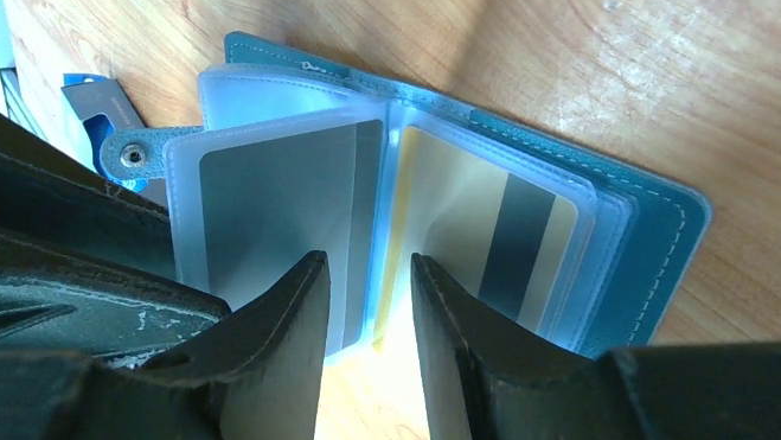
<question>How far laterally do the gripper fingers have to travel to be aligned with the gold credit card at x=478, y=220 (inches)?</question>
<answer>Approximately 1.3 in right.</answer>
